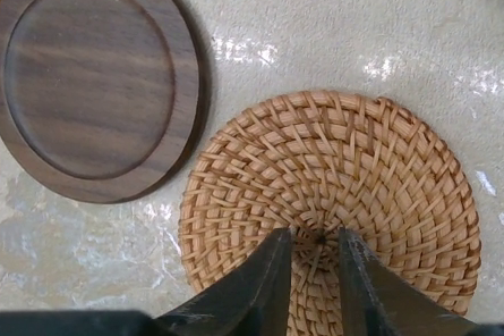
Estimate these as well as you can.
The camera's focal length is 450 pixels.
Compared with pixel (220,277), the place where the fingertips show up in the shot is higher.
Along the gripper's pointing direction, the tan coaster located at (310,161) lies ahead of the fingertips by 1.8 cm.
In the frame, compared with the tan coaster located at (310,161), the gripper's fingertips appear lower.
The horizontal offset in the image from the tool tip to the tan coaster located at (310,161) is 0.1 cm left.
